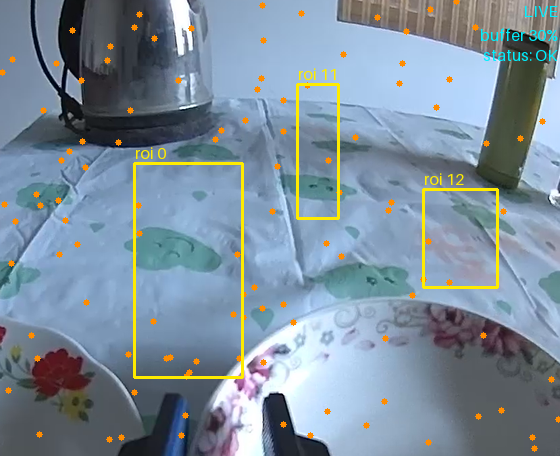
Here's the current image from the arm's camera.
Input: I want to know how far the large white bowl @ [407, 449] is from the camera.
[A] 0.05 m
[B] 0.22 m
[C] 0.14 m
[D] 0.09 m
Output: [C]
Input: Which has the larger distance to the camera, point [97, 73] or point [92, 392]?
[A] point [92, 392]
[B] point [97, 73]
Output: [B]
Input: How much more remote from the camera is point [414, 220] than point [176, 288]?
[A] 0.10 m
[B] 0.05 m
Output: [A]
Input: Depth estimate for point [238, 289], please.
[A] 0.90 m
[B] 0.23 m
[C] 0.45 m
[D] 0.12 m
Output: [B]
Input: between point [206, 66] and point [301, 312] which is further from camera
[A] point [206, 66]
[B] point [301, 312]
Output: [A]
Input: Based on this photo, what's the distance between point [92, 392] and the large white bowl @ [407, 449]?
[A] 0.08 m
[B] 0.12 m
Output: [B]
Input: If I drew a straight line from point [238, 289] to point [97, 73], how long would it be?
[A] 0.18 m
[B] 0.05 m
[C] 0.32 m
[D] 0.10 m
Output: [C]
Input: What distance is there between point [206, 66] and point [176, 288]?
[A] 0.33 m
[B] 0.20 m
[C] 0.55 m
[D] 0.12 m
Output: [A]
